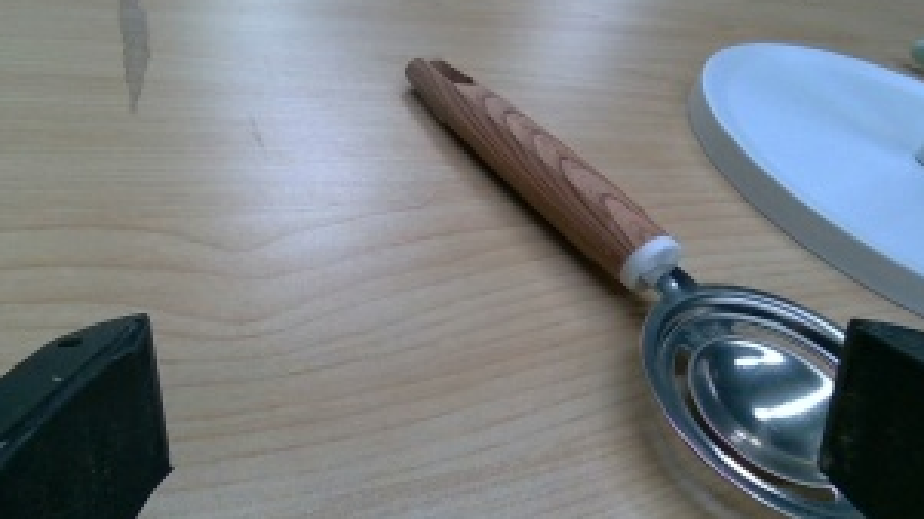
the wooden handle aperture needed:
0.019 meters
